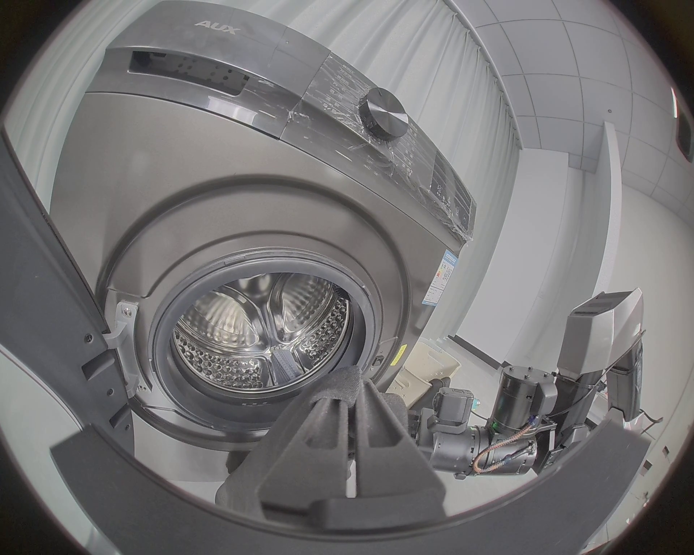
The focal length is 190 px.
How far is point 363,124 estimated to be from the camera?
0.516ft

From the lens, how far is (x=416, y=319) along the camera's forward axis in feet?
1.181

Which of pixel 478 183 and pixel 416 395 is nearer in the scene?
pixel 416 395

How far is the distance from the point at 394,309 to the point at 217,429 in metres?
0.364

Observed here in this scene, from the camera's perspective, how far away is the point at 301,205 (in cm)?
17.9

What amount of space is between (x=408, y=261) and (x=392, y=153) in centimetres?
15.6

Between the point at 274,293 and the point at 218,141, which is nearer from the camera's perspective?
the point at 218,141

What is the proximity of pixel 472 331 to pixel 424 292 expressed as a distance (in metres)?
2.273

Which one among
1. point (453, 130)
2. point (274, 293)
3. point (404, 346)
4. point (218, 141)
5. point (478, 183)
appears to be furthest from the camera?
point (478, 183)

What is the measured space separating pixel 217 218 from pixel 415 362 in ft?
3.432

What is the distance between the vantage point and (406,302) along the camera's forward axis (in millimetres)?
321

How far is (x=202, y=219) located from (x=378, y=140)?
0.191 metres

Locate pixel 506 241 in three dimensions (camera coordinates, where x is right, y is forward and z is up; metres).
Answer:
(1.914, 1.784, 0.429)

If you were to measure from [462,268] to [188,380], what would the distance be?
1.949 meters

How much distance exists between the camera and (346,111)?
0.144 m

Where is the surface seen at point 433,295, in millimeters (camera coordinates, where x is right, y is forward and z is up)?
(177, 358, -37)

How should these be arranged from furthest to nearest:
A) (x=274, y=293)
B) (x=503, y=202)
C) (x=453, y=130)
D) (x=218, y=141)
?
1. (x=503, y=202)
2. (x=453, y=130)
3. (x=274, y=293)
4. (x=218, y=141)

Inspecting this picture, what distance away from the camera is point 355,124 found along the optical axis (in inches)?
6.02

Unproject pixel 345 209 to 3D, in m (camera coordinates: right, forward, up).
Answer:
(-0.001, 0.203, 0.076)

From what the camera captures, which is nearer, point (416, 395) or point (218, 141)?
point (218, 141)

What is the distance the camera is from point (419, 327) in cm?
38.0

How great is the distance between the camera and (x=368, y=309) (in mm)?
276

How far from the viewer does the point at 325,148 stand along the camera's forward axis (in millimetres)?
156
